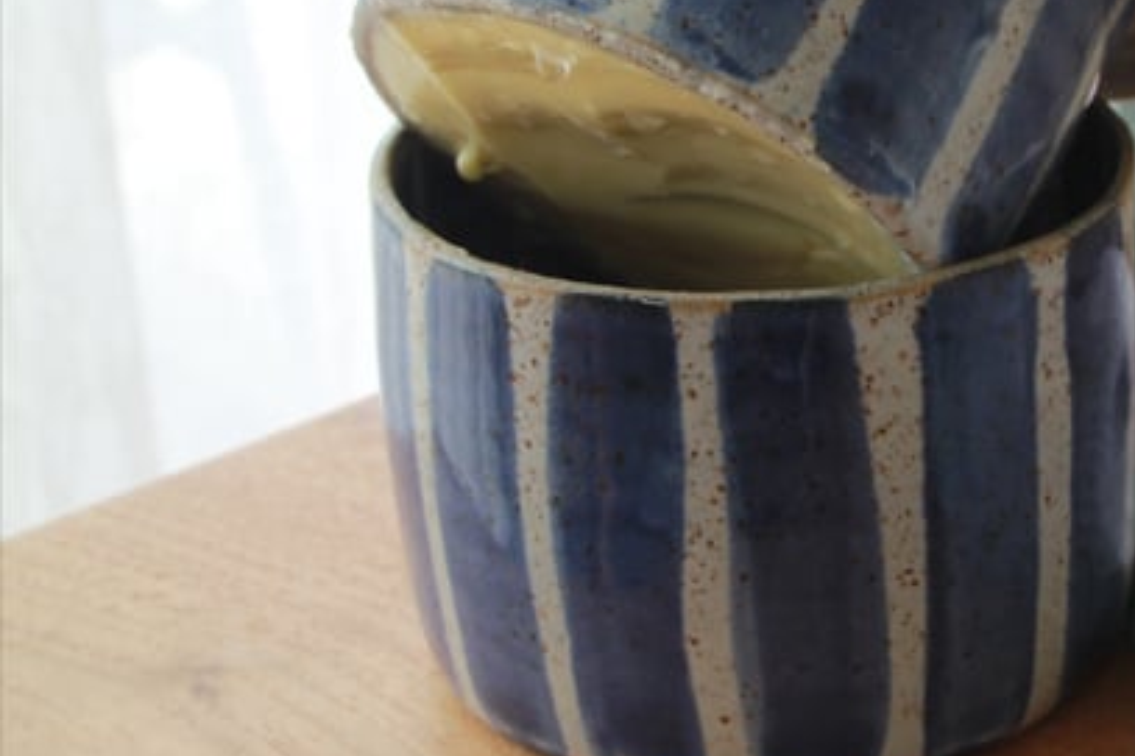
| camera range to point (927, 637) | 52.7 centimeters |
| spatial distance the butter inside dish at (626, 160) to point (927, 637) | 7.6 centimeters |
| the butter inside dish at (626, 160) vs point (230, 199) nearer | The butter inside dish at (626, 160) |
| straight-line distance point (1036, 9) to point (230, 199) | 36.5 centimeters |
